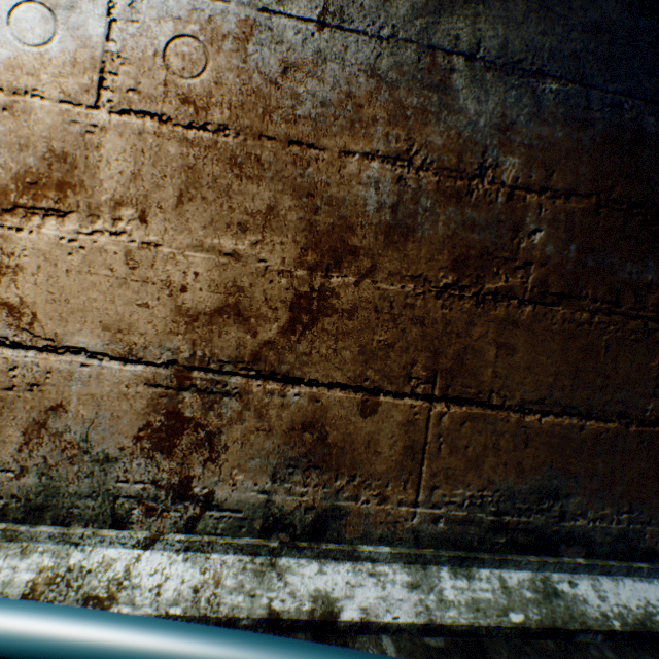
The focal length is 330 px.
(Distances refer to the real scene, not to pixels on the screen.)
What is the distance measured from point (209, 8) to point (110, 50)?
279 millimetres

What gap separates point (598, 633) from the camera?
0.94 m

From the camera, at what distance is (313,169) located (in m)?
0.91

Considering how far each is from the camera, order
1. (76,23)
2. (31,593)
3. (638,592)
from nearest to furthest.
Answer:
(31,593), (76,23), (638,592)

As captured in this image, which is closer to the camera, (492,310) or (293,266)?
(293,266)

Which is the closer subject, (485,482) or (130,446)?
(130,446)

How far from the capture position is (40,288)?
0.84 meters

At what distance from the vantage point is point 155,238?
0.87m

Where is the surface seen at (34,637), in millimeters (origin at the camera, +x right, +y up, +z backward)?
(-568, -594, -634)

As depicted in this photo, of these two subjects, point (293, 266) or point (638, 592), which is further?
point (638, 592)

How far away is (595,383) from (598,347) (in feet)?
0.37

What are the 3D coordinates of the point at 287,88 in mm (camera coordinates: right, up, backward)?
(-113, 656, -896)

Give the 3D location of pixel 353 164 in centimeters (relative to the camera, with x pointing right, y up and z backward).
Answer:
(7, 46, -92)

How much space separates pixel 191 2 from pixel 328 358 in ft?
3.31

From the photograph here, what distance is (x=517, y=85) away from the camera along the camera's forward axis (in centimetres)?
97

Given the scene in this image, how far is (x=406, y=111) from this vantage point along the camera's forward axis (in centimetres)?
93

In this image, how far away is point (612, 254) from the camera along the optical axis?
101 centimetres

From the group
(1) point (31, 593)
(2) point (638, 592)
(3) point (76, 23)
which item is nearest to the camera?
(1) point (31, 593)

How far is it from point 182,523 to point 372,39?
1431 millimetres

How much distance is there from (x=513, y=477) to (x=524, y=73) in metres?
1.20

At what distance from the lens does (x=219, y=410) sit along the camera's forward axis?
2.94 feet

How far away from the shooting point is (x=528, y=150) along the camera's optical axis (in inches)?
38.4

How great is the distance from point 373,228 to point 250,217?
1.11 ft
